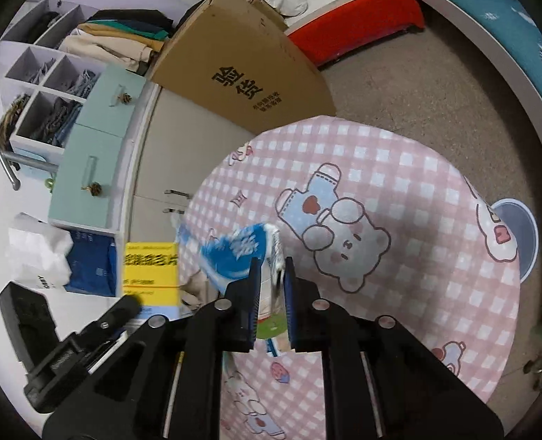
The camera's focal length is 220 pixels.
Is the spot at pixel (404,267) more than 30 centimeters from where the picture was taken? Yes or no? no
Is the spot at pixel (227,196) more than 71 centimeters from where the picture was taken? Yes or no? no
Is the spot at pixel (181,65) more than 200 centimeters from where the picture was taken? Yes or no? no
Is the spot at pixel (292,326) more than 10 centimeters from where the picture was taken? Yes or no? no
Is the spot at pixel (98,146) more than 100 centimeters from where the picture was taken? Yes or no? no
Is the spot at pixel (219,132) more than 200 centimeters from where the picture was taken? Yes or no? no
